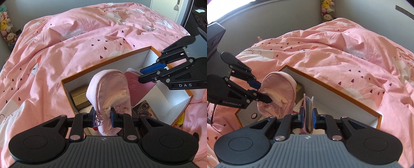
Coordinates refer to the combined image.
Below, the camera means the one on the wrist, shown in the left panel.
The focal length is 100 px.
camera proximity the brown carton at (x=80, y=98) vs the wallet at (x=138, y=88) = The wallet
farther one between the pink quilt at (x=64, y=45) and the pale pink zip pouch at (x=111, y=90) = The pink quilt
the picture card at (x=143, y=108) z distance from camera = 268 mm
